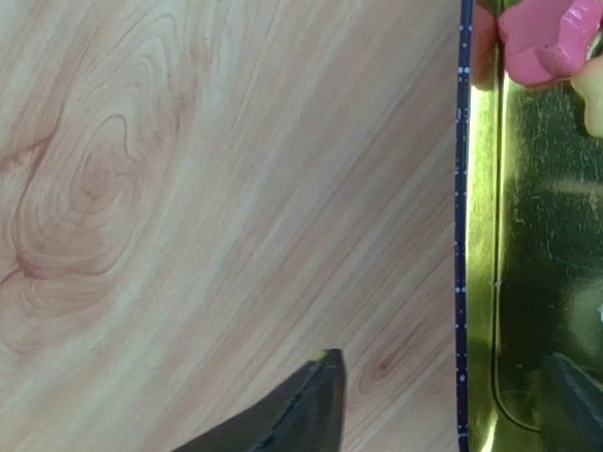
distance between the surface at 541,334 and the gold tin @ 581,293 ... 1.5 cm
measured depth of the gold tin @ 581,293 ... 15.9 cm
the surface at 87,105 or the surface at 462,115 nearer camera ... the surface at 462,115
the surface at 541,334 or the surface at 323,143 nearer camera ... the surface at 541,334
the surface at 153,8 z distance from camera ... 20.5 cm
